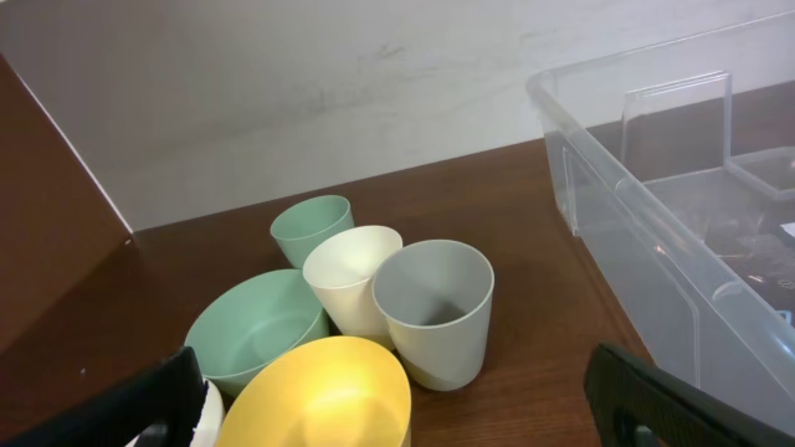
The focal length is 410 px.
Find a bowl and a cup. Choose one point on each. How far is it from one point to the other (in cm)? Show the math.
Bowl: at (327, 397), depth ≈ 29.0 cm
Cup: at (435, 278), depth ≈ 28.9 cm
Gap across the image ≈ 11.6 cm
Depth gap = 29.0 - 28.9 = 0.1 cm
Distance = √(gap across the image² + depth gap²) = √(11.6² + 0.1²) = 11.6 cm
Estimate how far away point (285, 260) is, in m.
0.491
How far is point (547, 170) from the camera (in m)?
0.506
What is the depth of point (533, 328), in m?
0.304
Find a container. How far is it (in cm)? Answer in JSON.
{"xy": [666, 116], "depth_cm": 40.7}
